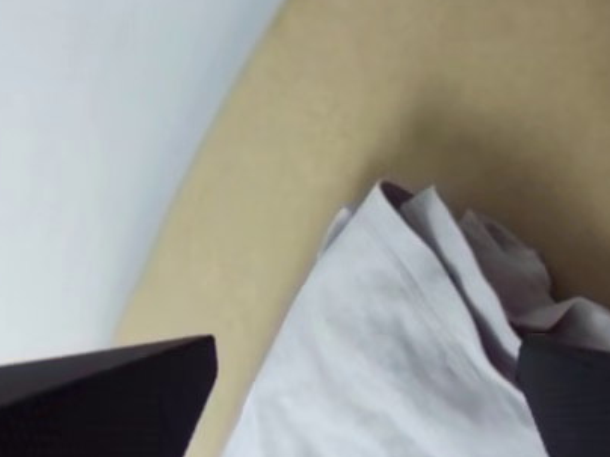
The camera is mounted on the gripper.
nearer item, the point at x=64, y=368 vs the point at x=201, y=122 = point at x=64, y=368
the point at x=474, y=18 distance to camera (centimeters) = 23.3
camera-to-point at x=471, y=302 distance (centimeters) = 17.8
the point at x=206, y=27 camera distance (centimeters) = 34.8
